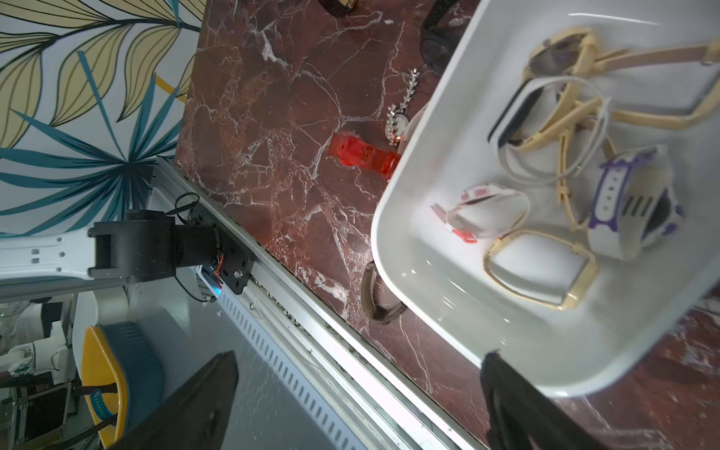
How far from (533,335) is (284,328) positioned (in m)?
0.287

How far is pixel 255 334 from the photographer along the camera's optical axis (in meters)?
0.385

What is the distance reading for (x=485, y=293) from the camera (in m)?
0.217

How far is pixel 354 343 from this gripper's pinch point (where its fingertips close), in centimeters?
21.6

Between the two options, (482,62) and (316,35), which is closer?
(482,62)

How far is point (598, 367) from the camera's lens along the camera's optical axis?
6.00 inches

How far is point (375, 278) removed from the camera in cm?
28.1

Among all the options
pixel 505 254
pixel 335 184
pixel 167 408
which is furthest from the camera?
pixel 335 184

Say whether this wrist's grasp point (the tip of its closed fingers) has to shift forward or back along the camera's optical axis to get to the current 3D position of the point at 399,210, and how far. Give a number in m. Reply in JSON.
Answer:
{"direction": "forward", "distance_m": 0.125}

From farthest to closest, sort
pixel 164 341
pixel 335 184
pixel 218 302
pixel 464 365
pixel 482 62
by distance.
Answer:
pixel 164 341
pixel 218 302
pixel 335 184
pixel 464 365
pixel 482 62

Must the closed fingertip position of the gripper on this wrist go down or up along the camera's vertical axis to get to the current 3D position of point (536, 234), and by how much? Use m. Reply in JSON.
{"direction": "up", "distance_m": 0.041}

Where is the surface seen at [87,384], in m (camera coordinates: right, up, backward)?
(-0.599, -0.344, -0.569)

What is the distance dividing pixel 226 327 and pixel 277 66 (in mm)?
394

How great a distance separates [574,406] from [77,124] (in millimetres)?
794

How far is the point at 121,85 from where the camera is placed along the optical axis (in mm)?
494

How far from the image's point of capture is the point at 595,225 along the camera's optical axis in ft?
0.510

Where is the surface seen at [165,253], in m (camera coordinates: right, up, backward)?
(-0.249, -0.039, -0.335)

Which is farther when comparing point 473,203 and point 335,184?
point 335,184

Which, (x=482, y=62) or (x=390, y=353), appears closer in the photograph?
(x=482, y=62)

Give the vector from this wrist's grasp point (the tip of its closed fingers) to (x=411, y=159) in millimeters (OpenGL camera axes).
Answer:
(44, 95, -98)

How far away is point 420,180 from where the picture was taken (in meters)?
0.219

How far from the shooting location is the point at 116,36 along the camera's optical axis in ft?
1.514

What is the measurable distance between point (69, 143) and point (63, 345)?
883 millimetres

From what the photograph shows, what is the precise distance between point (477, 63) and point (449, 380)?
25.3 centimetres

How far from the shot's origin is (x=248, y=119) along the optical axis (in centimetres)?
40.4

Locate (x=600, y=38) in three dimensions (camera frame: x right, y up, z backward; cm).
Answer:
(17.3, 11.9, -17.6)

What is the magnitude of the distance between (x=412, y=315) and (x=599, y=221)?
0.163m
